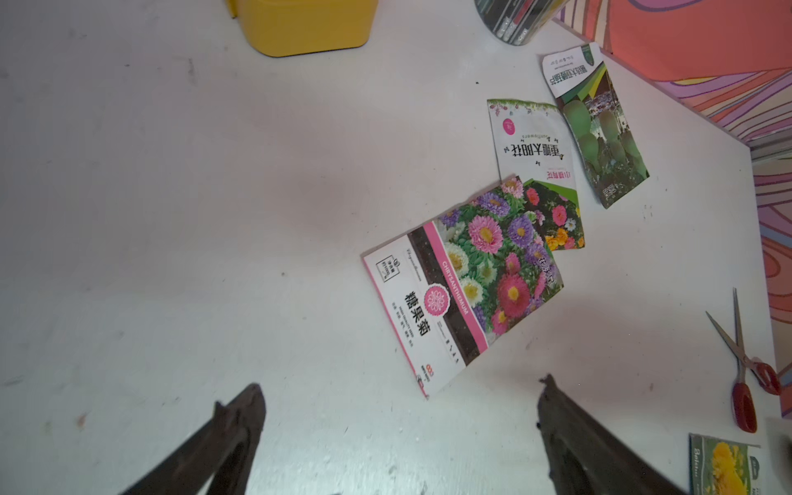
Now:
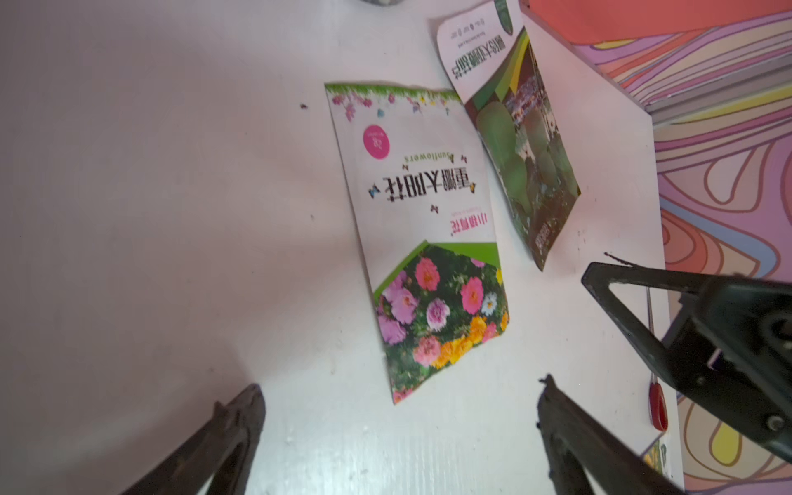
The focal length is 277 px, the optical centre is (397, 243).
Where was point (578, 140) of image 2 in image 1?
[650, 143]
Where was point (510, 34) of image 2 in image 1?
[591, 65]
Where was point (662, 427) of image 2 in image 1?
[750, 429]
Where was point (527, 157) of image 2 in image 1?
[599, 137]
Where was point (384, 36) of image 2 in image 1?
[515, 60]
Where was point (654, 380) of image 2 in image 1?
[739, 379]
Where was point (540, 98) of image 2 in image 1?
[613, 105]
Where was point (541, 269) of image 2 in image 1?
[606, 208]
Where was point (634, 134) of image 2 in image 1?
[721, 156]
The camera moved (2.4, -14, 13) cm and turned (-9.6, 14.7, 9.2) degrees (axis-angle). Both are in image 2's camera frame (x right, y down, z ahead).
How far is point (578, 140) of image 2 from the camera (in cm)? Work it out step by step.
Same point in image 1: (650, 143)
Lens distortion: small
Corrected for the turn = (650, 143) rotated by (9.6, -14.7, -9.2) degrees = (537, 78)
Parallax in y = 78 - 140 = -62 px
Pixels from centre = 78 - 243 = -165 px
Depth = (focal length · move down - pixels from centre · move ahead) / parallax = (277 · (-14) - (-165) · 13) / (-62) = (-3878 - (-2145)) / (-62) = -1733 / (-62) = 28.0 cm
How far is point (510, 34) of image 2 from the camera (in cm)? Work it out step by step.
Same point in image 1: (591, 65)
Lens distortion: small, but non-square pixels can throw off triangulation
Estimated depth ≈ 21.6 cm
